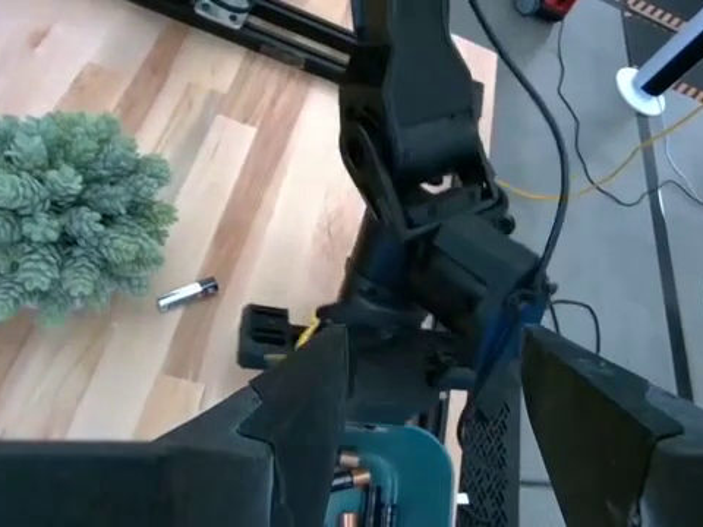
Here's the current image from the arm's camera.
The spot at (659, 169) closer than the spot at (482, 290)? True or false? False.
Looking at this photo, what's the depth of the spot at (189, 387)? 39.2 cm.
What's the distance to the spot at (689, 49) from the camera position? 200.7 cm.
what is distance of the spot at (425, 158) to the camera 26.4 cm.
Say the depth of the spot at (422, 81). 25.5 cm.
Distance of the spot at (689, 49) relative to the spot at (425, 461)? 246.7 cm.
Please tell me the depth of the spot at (425, 461) as seen from the camera. 35.6 cm.
Give the 3D distance separating the spot at (189, 387) and the spot at (482, 290). 26.1 cm.
